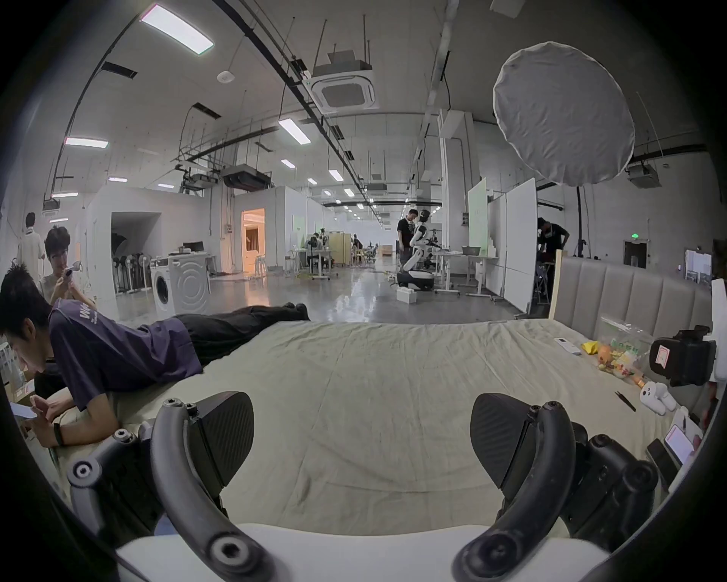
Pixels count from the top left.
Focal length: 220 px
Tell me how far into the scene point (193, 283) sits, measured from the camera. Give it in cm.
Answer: 202.6 cm
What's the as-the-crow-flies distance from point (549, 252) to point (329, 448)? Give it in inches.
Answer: 175.2 in
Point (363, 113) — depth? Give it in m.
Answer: 5.003 m
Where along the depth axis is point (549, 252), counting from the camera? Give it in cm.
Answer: 294.3 cm
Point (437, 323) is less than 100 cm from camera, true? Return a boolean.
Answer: false
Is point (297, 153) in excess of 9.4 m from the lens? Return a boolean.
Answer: false
